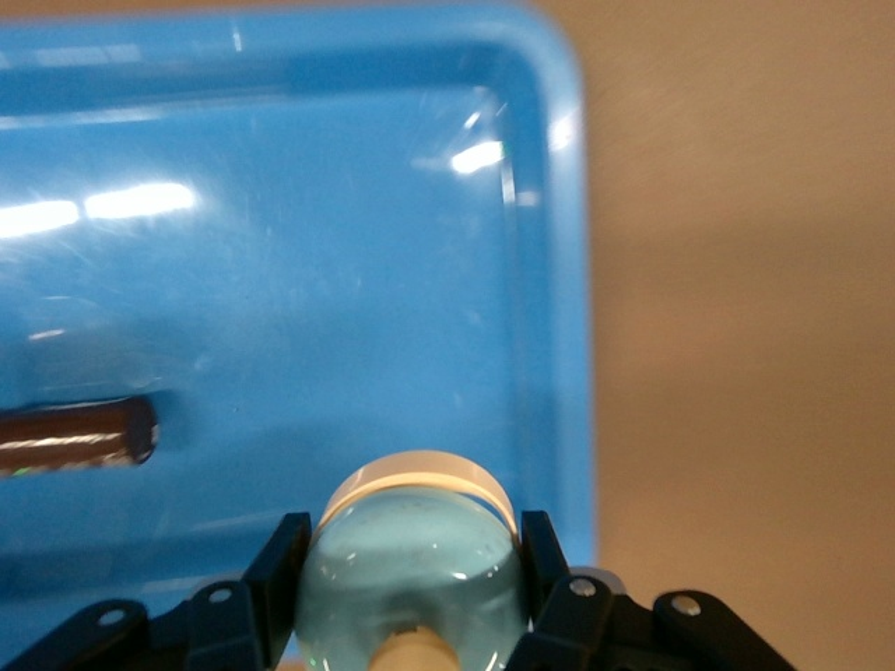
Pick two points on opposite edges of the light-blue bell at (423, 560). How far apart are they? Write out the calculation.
True size ≈ 5.2 cm
Edge pixels: (306, 560), (520, 560)
Size in pixels = 520 − 306 = 214 px
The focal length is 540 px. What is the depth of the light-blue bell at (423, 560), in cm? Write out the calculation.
Depth = focal length × true size / size in pixels = 540 × 5.2 / 214 = 13.1 cm
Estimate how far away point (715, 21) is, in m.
0.232
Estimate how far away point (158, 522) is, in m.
0.254
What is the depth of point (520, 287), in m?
0.239
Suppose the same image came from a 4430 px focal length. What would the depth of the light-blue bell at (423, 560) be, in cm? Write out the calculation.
Depth = focal length × true size / size in pixels = 4430 × 5.2 / 214 = 107.6 cm
